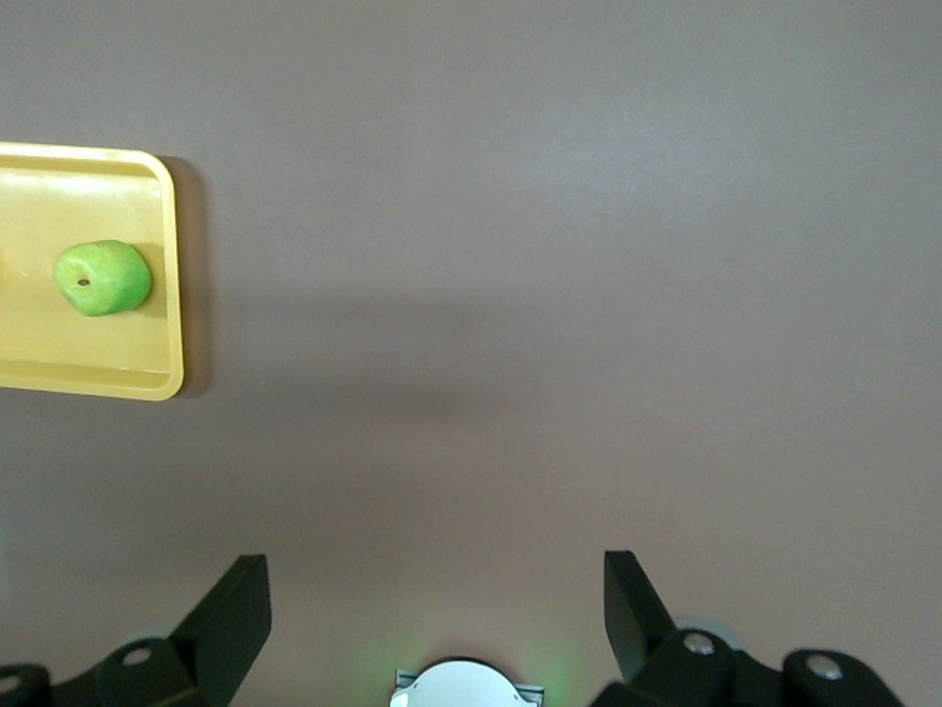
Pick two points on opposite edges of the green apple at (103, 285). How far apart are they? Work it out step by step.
True size ≈ 7.0 cm
Edges: (97, 242), (108, 312)
Size in pixels = sqrt((108 - 97)^2 + (312 - 242)^2) = 71 px
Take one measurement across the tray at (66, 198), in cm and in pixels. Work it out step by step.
True size ≈ 26.1 cm
Edges: (91, 149), (91, 394)
Size in pixels = 394 - 149 = 245 px
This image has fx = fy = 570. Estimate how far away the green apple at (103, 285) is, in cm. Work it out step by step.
Distance from the camera = focal length * true size / size in pixels = 570 * 7.0 / 71 = 56.2 cm
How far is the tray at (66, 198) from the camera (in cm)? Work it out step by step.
Distance from the camera = focal length * true size / size in pixels = 570 * 26.1 / 245 = 60.7 cm
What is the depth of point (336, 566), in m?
0.691
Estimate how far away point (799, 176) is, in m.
0.540
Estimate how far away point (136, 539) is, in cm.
70.9
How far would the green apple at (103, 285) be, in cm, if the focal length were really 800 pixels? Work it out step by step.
Distance from the camera = focal length * true size / size in pixels = 800 * 7.0 / 71 = 78.9 cm
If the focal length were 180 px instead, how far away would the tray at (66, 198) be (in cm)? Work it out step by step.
Distance from the camera = focal length * true size / size in pixels = 180 * 26.1 / 245 = 19.2 cm
